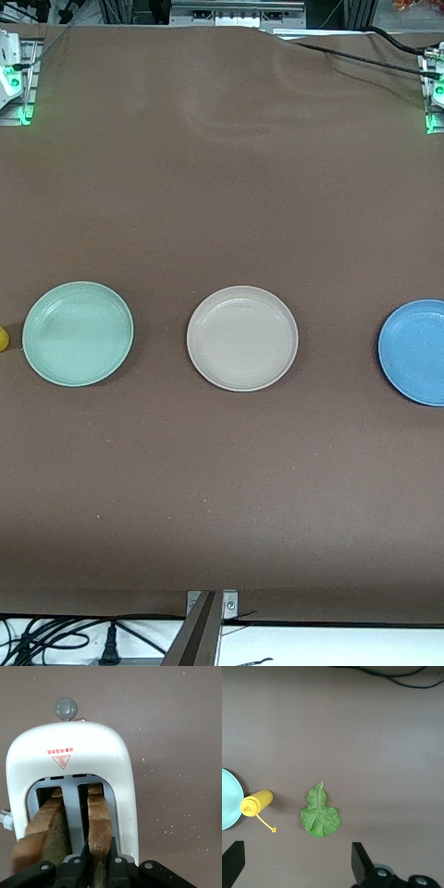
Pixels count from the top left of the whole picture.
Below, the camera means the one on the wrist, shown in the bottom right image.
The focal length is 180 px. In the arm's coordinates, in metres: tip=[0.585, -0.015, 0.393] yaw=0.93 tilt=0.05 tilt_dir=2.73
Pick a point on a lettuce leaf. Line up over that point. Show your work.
Lettuce leaf: at (320, 816)
Going straight down, the gripper lands at: (308, 790)
Error right in the image: about 0.035 m
Error up in the image: about -0.079 m
Image right, in the arm's axes = (cos(yaw), sin(yaw)) = (cos(0.93), sin(0.93)) = (0.598, 0.802)
Image up, in the arm's axes = (-sin(yaw), cos(yaw)) = (-0.802, 0.598)
Move = error right * image right + error up * image up = 0.035 * (0.598, 0.802) + (-0.079) * (-0.802, 0.598) = (0.084, -0.019) m
Target = tip + move = (0.585, -0.015) + (0.084, -0.019) = (0.669, -0.034) m
Length of the move = sqrt(0.084^2 + (-0.019)^2) = 0.086 m
Lined up before moving (within 0.02 m)? 0.086 >= 0.02, so no
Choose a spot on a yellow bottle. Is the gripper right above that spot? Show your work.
Yellow bottle: at (256, 803)
Going straight down, the gripper lands at: (308, 790)
Error right in the image: about -0.116 m
Error up in the image: about -0.009 m
Image right, in the arm's axes = (cos(yaw), sin(yaw)) = (cos(0.93), sin(0.93)) = (0.598, 0.802)
Image up, in the arm's axes = (-sin(yaw), cos(yaw)) = (-0.802, 0.598)
Move = error right * image right + error up * image up = -0.116 * (0.598, 0.802) + (-0.009) * (-0.802, 0.598) = (-0.062, -0.098) m
Target = tip + move = (0.585, -0.015) + (-0.062, -0.098) = (0.523, -0.113) m
Length of the move = sqrt((-0.062)^2 + (-0.098)^2) = 0.116 m
Lined up (within 0.02 m)? 0.116 >= 0.02, so no
